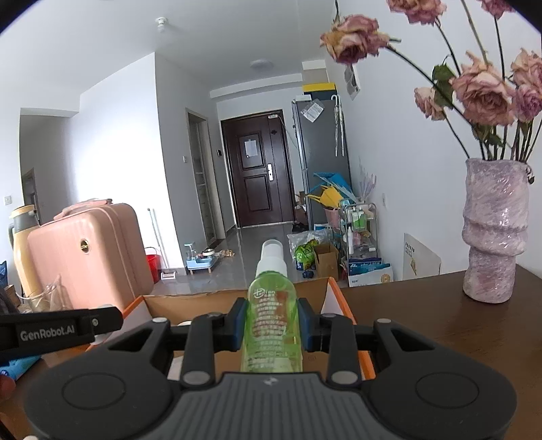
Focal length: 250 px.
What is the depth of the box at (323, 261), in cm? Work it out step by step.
True size: about 19.5 cm
Endpoints: (315, 262), (337, 261)
Size in pixels = sqrt((337 - 315)^2 + (262 - 261)^2) = 22 px
Distance from the camera = focal length * true size / size in pixels = 250 * 19.5 / 22 = 221.6 cm
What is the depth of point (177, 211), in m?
2.739
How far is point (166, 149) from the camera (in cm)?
251.5
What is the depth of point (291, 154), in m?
4.350
